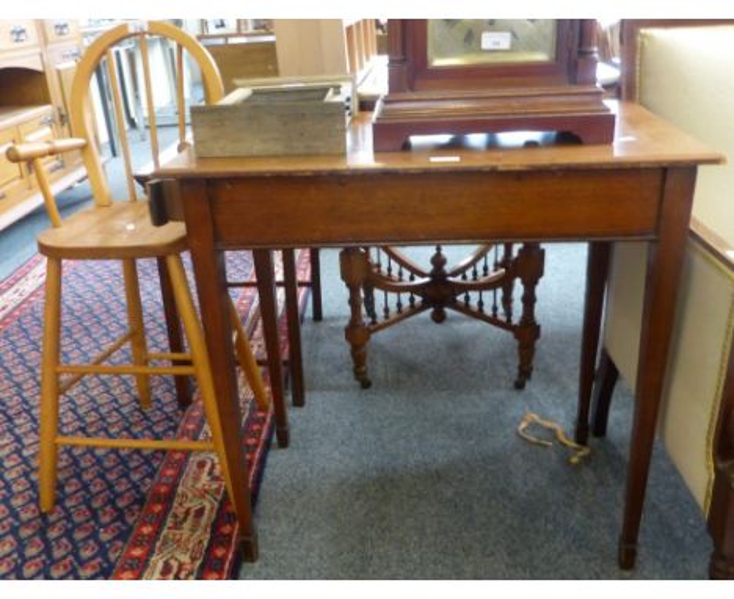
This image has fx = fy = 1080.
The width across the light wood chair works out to 0.39 m.
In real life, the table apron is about 0.68 m long.
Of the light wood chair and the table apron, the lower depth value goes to the table apron.
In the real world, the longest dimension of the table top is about 0.85 m.
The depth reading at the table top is 1.64 m.
